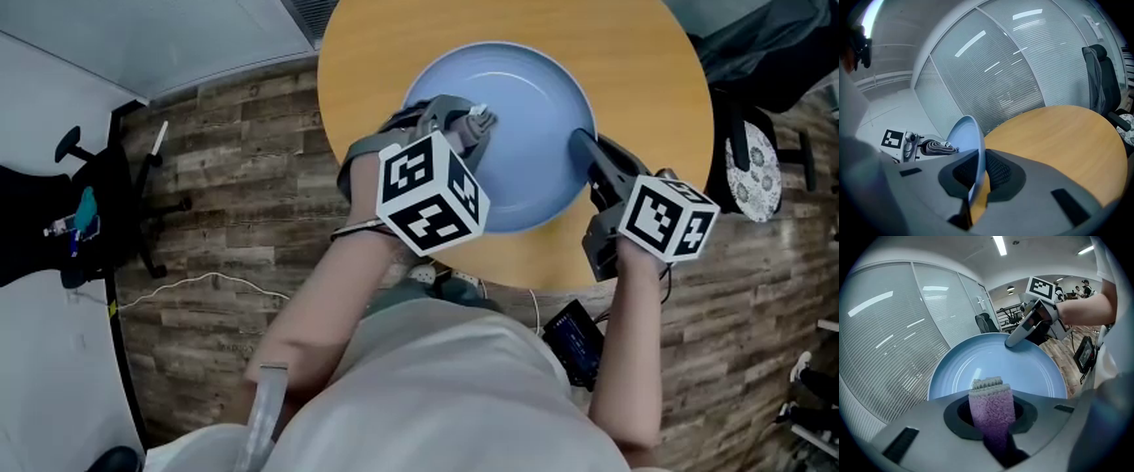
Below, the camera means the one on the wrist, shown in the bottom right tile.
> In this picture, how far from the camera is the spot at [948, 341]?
835 mm
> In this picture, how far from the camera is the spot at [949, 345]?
838 mm
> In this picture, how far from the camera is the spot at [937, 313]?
698 mm
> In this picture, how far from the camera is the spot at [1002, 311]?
2813 mm
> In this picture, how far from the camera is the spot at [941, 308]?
755 mm
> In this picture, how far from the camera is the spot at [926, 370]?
566 mm
